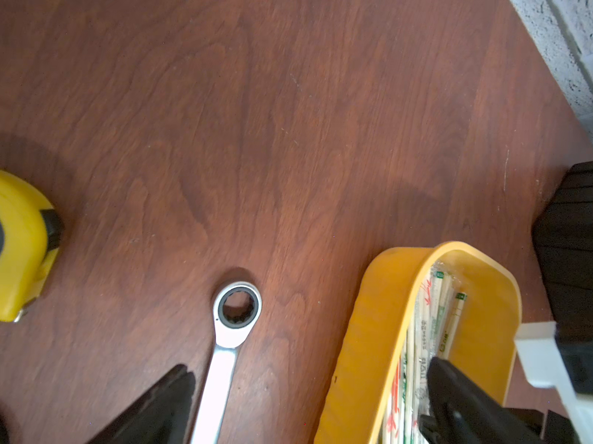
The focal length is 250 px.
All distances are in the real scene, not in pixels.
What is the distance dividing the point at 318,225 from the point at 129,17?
0.16m

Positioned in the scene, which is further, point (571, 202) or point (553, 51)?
point (553, 51)

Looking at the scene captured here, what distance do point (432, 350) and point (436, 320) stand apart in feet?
0.09

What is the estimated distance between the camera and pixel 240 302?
0.569ft

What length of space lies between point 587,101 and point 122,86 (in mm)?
699

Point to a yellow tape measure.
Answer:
(2, 245)

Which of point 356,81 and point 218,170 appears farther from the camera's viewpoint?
point 356,81

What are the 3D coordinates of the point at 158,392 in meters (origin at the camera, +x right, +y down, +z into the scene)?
(-0.042, 0.049, 0.078)

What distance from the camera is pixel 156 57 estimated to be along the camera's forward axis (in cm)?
15.0

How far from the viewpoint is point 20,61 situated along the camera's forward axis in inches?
5.06

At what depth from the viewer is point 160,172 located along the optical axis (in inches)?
6.01

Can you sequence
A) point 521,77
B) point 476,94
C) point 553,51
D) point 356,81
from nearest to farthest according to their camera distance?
point 356,81, point 476,94, point 521,77, point 553,51

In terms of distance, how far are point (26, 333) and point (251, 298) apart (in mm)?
110

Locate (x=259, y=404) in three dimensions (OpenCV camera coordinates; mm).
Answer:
(-26, 125, 183)

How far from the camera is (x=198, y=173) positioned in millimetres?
161

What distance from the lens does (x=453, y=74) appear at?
263 mm

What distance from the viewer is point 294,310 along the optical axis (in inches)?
7.54

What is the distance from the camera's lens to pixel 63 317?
0.14 metres
